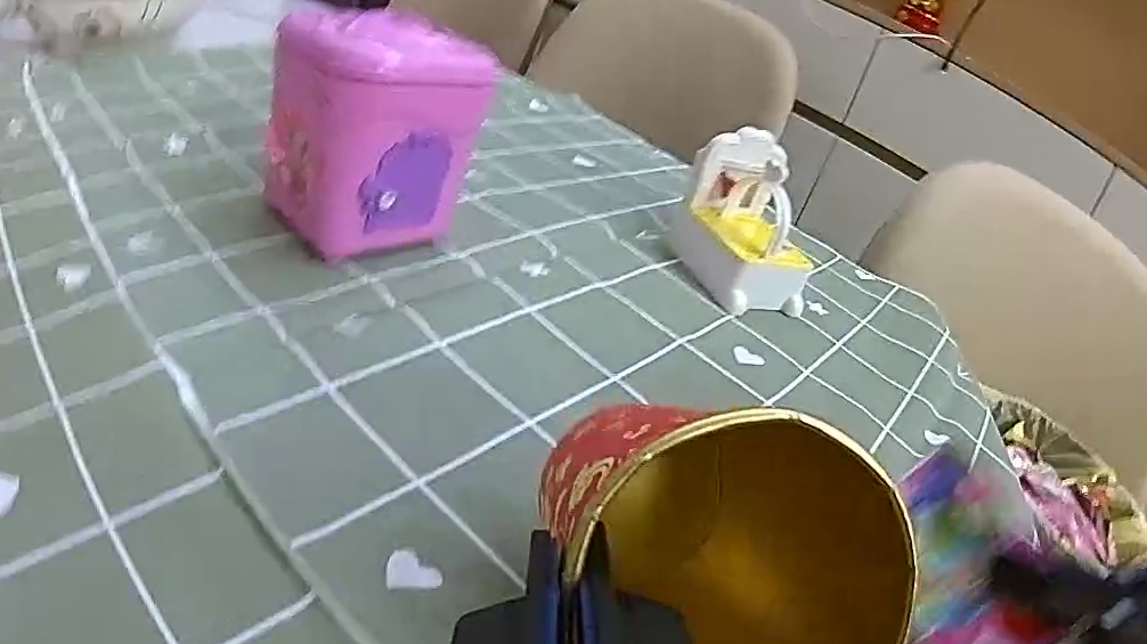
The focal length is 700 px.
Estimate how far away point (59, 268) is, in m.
0.22
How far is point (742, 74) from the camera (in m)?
0.89
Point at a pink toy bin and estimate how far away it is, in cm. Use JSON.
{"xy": [379, 95], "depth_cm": 23.3}
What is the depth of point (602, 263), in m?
0.34
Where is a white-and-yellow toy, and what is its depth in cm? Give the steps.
Pixel: (733, 223)
Opposite edges: (713, 139), (755, 308)
Apparent size = √((755 − 713)² + (308 − 139)²) = 174 px
Physical size ≈ 9.2 cm
Depth = focal length × physical size / apparent size = 700 × 9.2 / 174 = 37.0 cm
